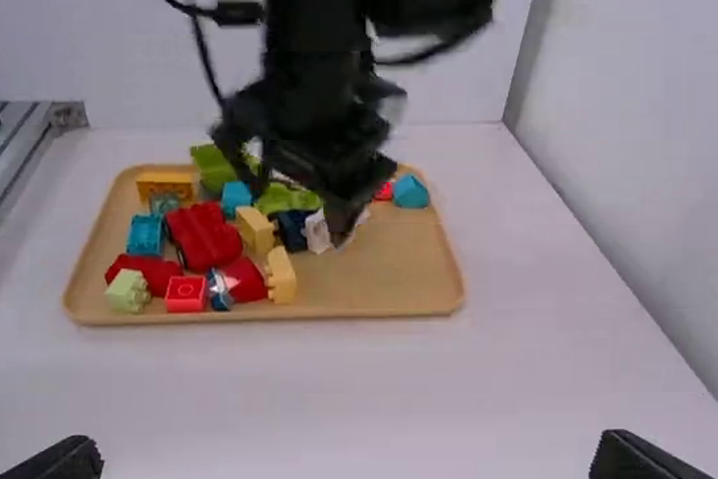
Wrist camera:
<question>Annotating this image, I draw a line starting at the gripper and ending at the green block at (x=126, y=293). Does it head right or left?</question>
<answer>left</answer>
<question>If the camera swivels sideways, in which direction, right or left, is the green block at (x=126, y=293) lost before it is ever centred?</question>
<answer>right</answer>
